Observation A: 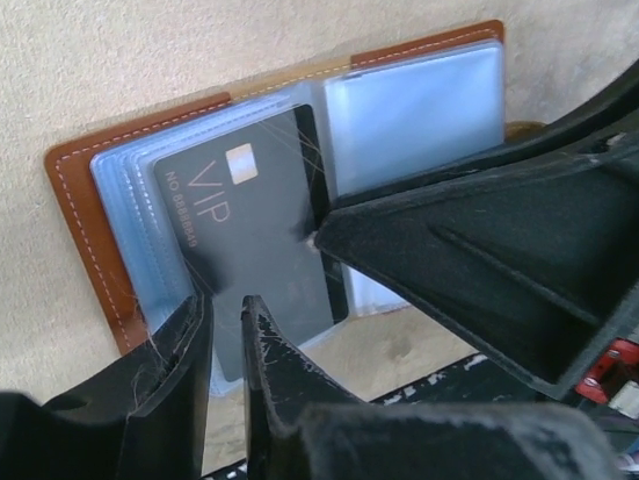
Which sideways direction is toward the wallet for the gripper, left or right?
right
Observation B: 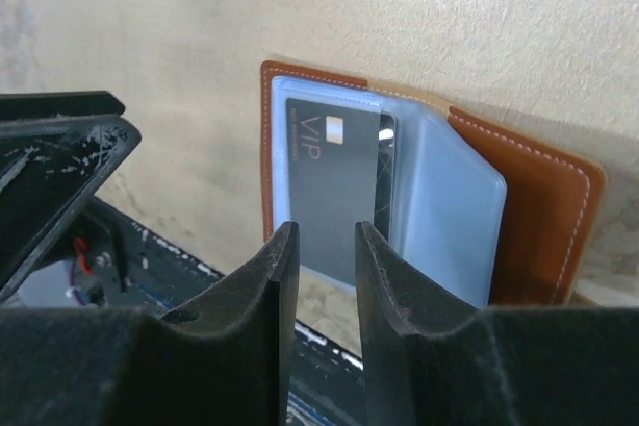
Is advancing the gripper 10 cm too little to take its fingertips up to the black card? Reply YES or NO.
NO
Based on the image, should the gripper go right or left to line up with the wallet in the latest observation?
right
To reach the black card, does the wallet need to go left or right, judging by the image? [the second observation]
left
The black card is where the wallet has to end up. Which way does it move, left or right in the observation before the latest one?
left
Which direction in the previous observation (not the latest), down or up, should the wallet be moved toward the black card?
down
